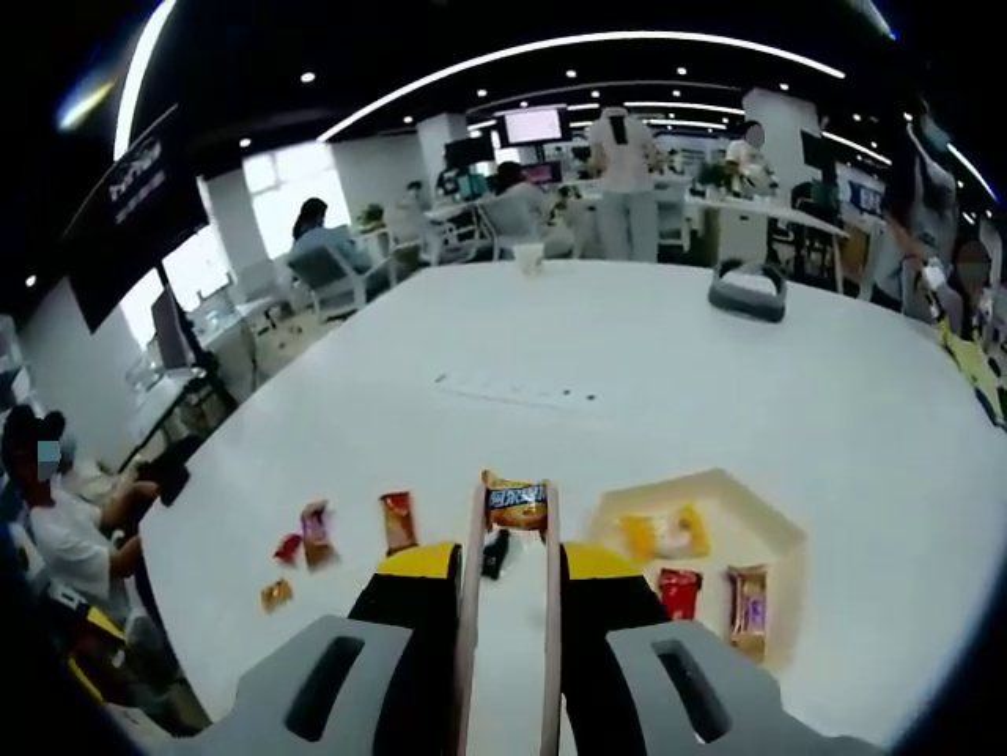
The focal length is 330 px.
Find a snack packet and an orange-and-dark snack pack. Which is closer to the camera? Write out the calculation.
Snack packet: at (677, 536), depth ≈ 22.6 cm
Orange-and-dark snack pack: at (515, 503), depth ≈ 12.5 cm
Comparison: 12.5 < 22.6
Closer to the camera: orange-and-dark snack pack
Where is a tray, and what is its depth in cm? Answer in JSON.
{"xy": [749, 534], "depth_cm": 21.5}
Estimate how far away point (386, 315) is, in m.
0.793
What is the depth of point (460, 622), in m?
0.073
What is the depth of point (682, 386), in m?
0.396
